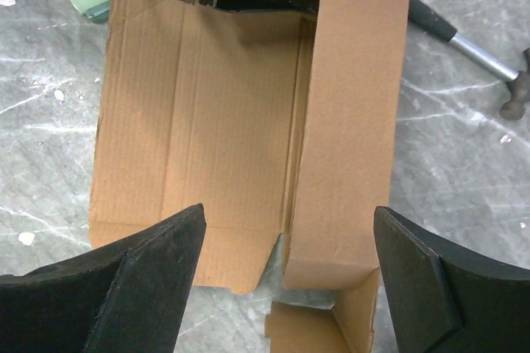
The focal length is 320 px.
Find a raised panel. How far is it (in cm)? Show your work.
Position in the image: (348, 146)
Opposite edges: (304, 137), (394, 149)
Size in the image = sqrt((394 - 304)^2 + (149 - 137)^2) = 91 px
Actual size: about 4.8 cm
Distance = focal length * actual size / size in the image = 320 * 4.8 / 91 = 16.9 cm
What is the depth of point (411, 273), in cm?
9.9
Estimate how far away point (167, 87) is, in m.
0.243
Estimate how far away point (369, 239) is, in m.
0.164
